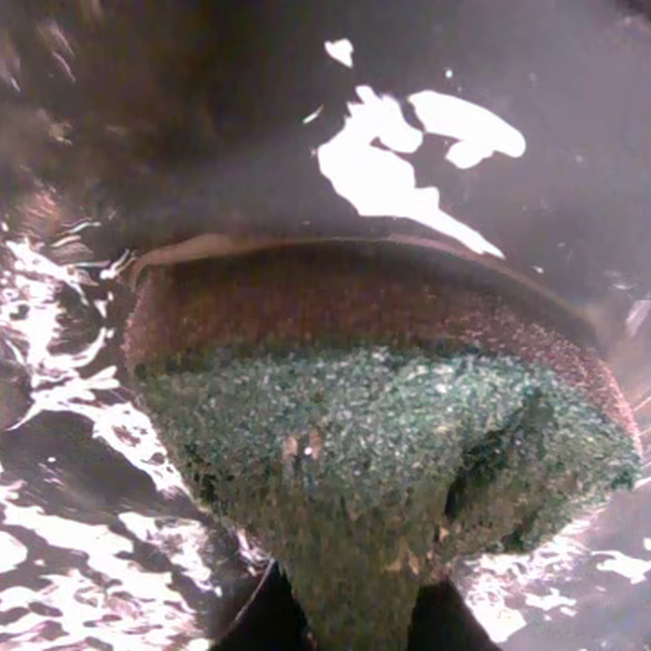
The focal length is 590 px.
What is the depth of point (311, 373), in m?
0.062
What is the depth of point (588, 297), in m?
0.071
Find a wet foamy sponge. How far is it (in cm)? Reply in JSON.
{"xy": [391, 424], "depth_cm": 6.5}
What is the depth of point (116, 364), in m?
0.072
